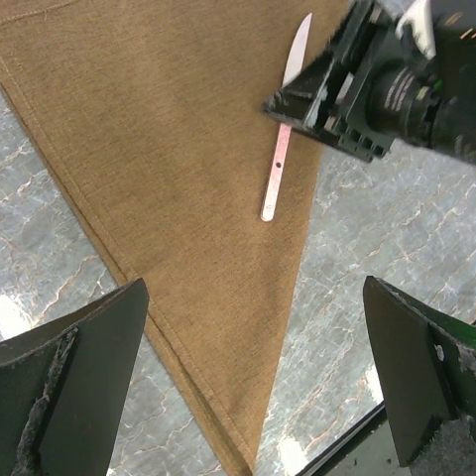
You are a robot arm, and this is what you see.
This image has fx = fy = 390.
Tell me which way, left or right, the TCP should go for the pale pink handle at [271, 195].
Right.
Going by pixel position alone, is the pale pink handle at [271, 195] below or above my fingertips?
Above.
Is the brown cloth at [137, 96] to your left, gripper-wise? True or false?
True.
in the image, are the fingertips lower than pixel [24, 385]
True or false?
False.
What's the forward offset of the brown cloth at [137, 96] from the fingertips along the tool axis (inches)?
Around 9.1 inches.
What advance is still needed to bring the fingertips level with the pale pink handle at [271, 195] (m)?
Around 0.202 meters.
